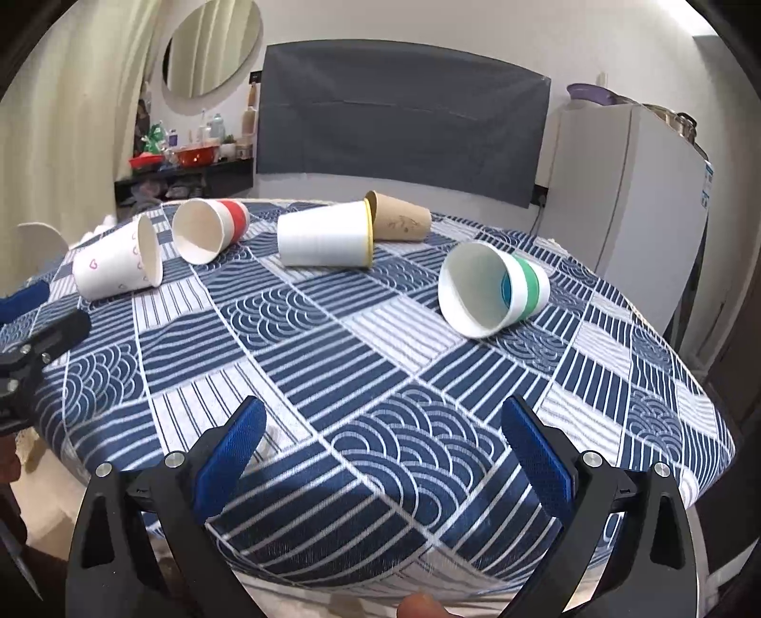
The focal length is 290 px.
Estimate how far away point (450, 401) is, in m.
0.165
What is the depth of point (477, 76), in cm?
78.3
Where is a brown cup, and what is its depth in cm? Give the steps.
Location: (397, 219)
Opposite edges: (397, 240), (398, 199)
Size in pixels = sqrt((398 - 397)**2 + (240 - 199)**2) = 41 px
Physical size ~ 5.5 cm
Depth = focal length * physical size / size in pixels = 290 * 5.5 / 41 = 38.9 cm
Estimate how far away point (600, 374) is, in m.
0.198
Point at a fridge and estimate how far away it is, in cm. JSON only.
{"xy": [619, 213], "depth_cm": 56.8}
